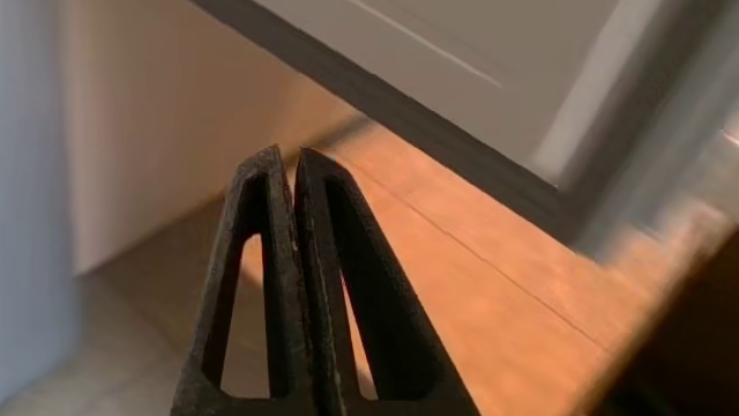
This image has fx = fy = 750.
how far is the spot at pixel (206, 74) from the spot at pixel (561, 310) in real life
approximately 885 millimeters

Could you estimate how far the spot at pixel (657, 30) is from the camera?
approximately 317 millimeters

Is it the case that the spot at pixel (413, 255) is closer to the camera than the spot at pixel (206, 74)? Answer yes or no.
no

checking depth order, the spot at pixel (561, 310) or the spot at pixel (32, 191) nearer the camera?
the spot at pixel (32, 191)

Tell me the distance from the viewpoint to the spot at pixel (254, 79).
approximately 1174 millimeters

